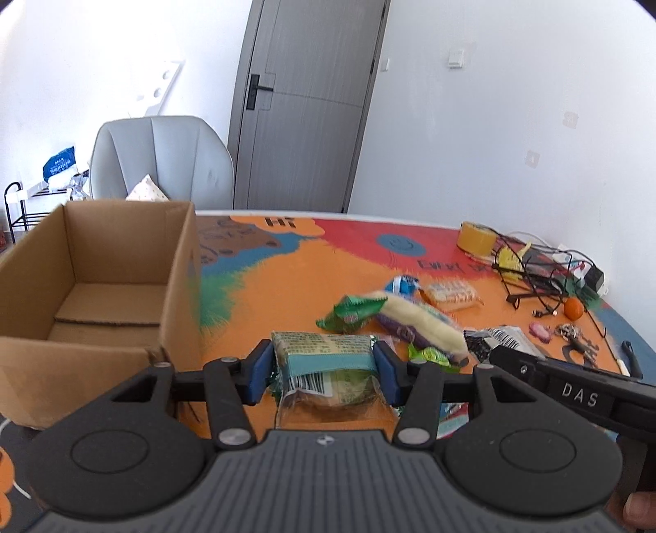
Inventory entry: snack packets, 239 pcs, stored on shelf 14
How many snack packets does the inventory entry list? 239 pcs
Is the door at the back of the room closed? Yes, the grey door looks closed.
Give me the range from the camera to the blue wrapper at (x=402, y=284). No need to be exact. Around 34 cm.
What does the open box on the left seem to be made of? It seems to be made of brown cardboard.
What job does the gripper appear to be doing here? Picking up a packaged item, perhaps to box it
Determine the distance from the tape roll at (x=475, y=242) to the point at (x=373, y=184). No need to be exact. Around 129 cm.
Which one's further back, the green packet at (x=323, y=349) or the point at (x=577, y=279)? The point at (x=577, y=279).
